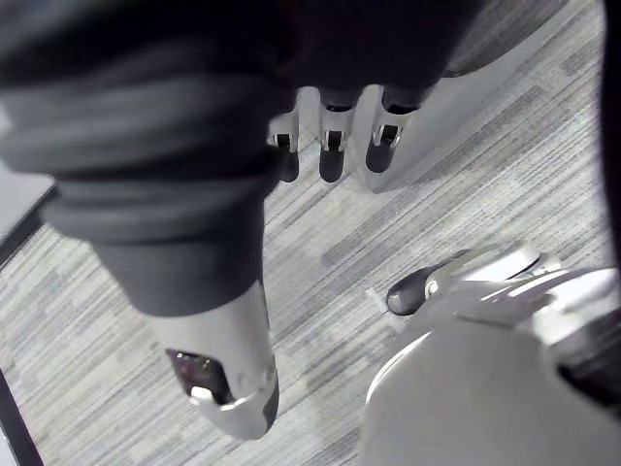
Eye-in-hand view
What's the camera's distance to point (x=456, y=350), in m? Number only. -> 0.162
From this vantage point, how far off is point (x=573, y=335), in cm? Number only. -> 12.7
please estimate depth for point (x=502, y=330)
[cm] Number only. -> 15.5
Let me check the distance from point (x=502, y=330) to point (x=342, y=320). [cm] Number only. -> 45.2
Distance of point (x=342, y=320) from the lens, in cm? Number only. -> 59.3
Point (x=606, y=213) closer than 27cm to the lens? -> No
